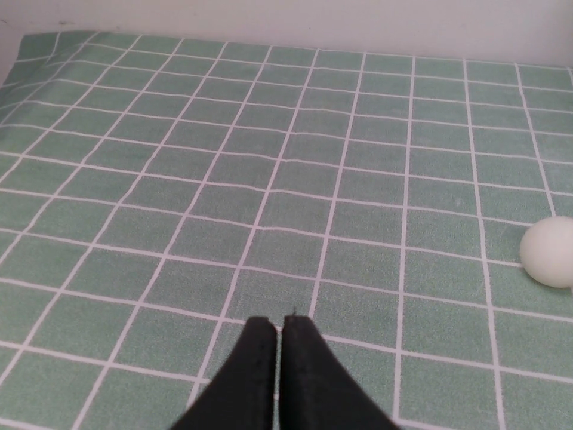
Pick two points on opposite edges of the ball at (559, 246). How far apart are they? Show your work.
Real span: about 3.9 cm
Opposite edges: (559, 215), (559, 288)
Span in the image = 288 - 215 = 73 px
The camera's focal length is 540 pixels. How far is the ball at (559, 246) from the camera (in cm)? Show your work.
Distance = focal length * real span / span in the image = 540 * 3.9 / 73 = 28.8 cm
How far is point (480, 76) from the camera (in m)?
0.472
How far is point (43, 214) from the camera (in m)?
0.341
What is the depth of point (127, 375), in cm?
25.7
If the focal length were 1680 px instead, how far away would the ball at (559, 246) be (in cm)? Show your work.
Distance = focal length * real span / span in the image = 1680 * 3.9 / 73 = 89.8 cm
